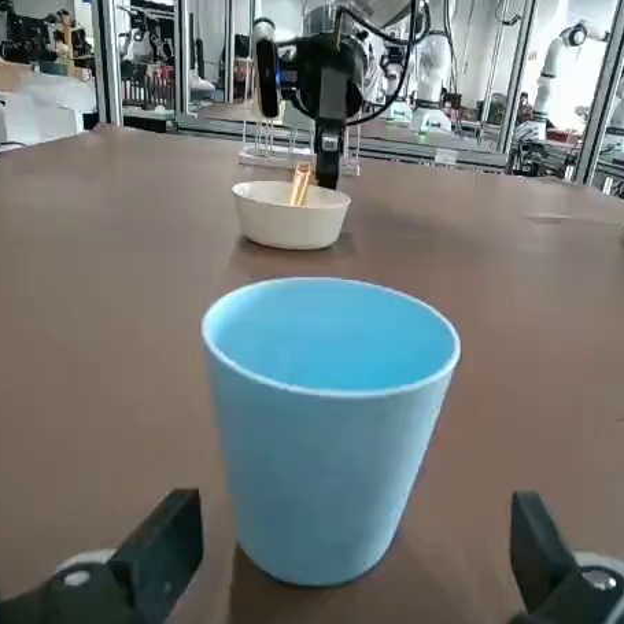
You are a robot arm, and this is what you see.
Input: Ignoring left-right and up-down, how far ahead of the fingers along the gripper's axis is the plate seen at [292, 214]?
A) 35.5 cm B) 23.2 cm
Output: A)
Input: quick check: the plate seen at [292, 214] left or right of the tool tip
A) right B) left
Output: B)
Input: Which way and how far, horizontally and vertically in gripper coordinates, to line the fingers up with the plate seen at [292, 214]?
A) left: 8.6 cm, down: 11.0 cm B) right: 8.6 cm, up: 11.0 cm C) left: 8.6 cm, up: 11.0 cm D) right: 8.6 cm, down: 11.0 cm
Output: C)
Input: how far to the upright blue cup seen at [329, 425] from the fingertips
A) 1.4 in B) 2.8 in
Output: A)
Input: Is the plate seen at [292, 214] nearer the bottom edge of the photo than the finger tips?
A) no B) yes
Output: A)
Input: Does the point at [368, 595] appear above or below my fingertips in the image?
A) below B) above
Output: A)
